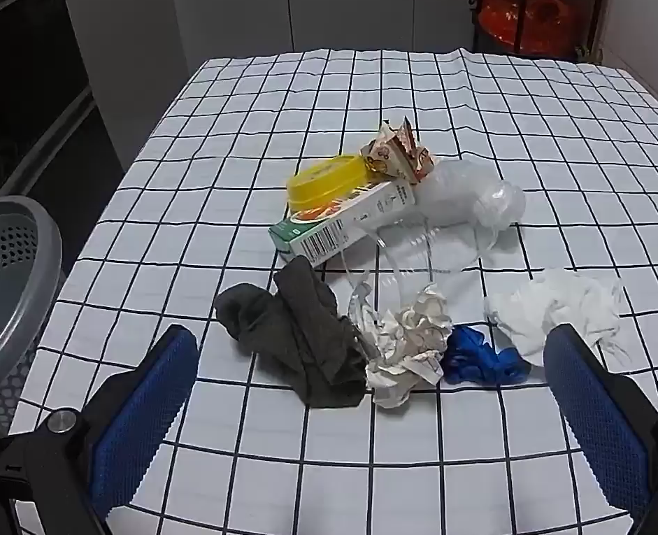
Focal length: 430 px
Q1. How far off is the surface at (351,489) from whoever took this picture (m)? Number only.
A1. 0.215

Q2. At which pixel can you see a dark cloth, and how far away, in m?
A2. (299,338), 0.246 metres

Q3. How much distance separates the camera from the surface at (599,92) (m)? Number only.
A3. 0.469

